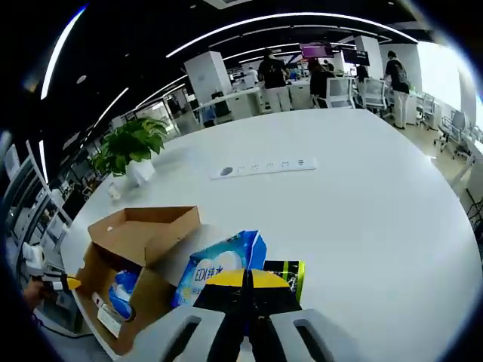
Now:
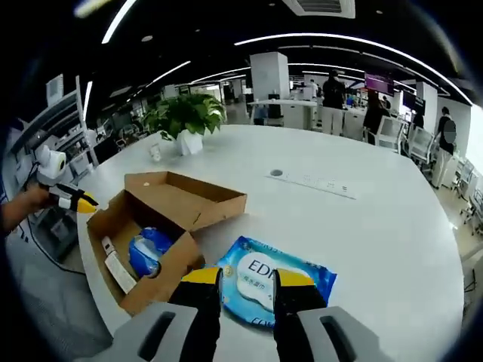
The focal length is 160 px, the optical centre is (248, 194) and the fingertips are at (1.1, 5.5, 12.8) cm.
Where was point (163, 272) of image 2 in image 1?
[137, 312]
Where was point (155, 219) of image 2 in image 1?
[122, 261]
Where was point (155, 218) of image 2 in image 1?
[121, 260]
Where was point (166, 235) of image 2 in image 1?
[135, 273]
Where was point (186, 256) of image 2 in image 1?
[154, 290]
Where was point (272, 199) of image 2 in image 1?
[226, 200]
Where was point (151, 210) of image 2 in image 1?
[114, 254]
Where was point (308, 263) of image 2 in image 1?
[276, 262]
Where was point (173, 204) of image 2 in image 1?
[133, 240]
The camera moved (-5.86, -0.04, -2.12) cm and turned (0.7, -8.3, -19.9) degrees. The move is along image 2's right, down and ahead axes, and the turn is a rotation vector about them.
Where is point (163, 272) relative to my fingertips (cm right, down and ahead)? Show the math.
Match in image 1: (137, 312)
Lens distortion: too large to triangulate
Depth ~ 17.3 cm
Right of the camera ~ -11.3 cm
Down from the camera ~ 10.4 cm
Offset = (right, down, depth) - fingertips = (-11.3, 10.4, 17.3) - (1.1, 5.5, 12.8) = (-12.4, 4.9, 4.5) cm
Would closing now pinch that exact spot? no
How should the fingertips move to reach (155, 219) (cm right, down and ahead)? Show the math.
Match in image 1: (122, 261)
Lens distortion: too large to triangulate
Depth ~ 27.0 cm
Right of the camera ~ -18.0 cm
Down from the camera ~ 4.7 cm
Offset = (right, down, depth) - fingertips = (-18.0, 4.7, 27.0) - (1.1, 5.5, 12.8) = (-19.1, -0.8, 14.2) cm
Would closing now pinch that exact spot? no
